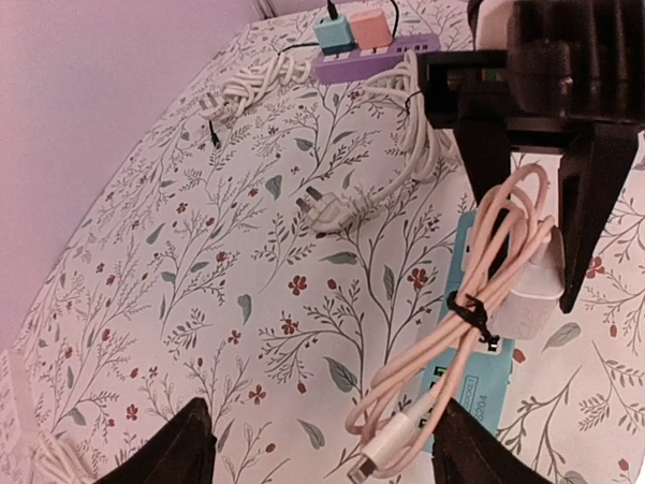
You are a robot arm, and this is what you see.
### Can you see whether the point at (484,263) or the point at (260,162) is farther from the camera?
the point at (260,162)

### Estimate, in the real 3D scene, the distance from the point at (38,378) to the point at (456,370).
around 50.1 centimetres

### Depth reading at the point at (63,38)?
around 40.1 centimetres

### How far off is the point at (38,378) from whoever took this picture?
around 35.3 centimetres

